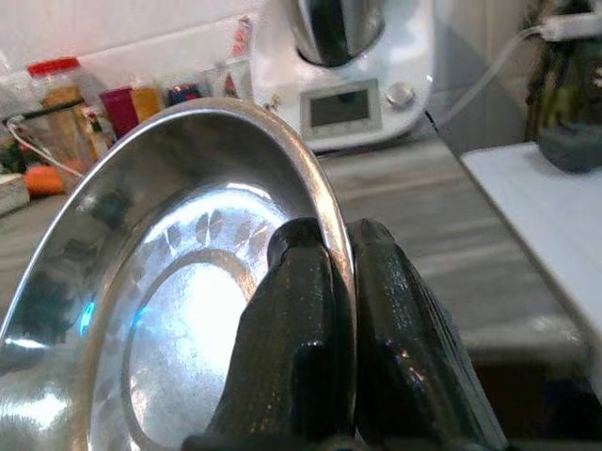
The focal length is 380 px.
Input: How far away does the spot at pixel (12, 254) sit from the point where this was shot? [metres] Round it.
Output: 0.48 metres or so.
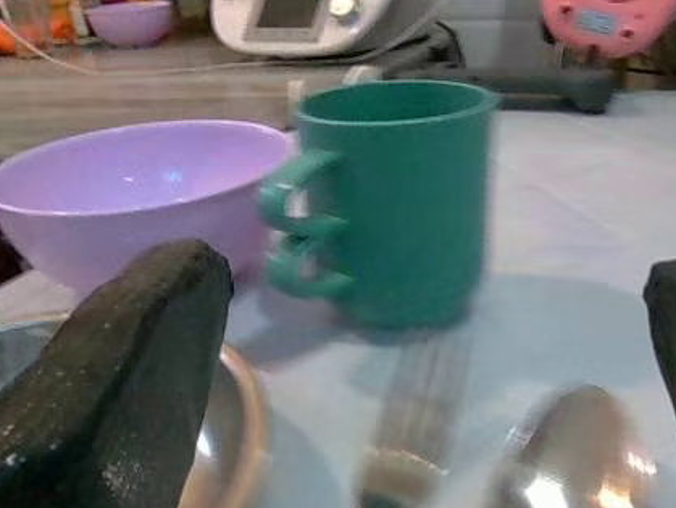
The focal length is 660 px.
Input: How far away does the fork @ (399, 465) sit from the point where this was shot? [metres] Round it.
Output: 0.20 metres or so.
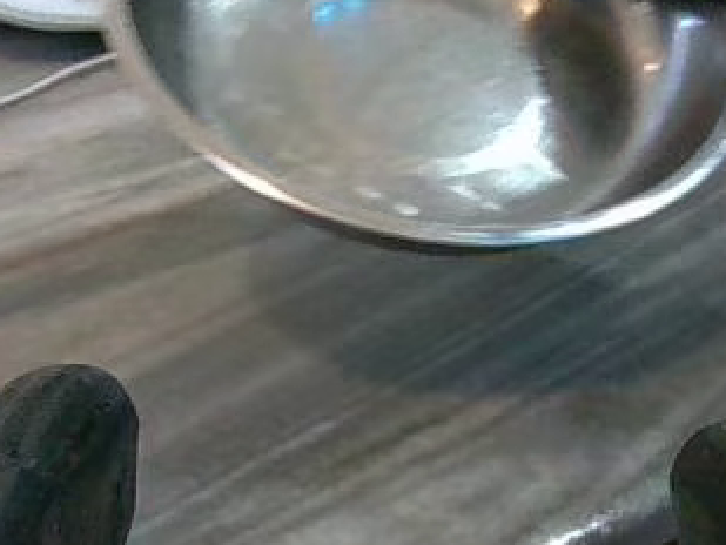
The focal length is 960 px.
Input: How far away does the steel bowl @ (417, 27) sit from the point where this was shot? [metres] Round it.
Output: 0.28 metres or so.
